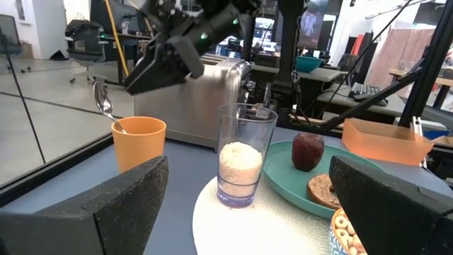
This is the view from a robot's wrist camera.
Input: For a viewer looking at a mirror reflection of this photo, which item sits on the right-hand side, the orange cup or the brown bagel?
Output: The orange cup
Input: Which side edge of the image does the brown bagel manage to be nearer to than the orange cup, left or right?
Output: Right
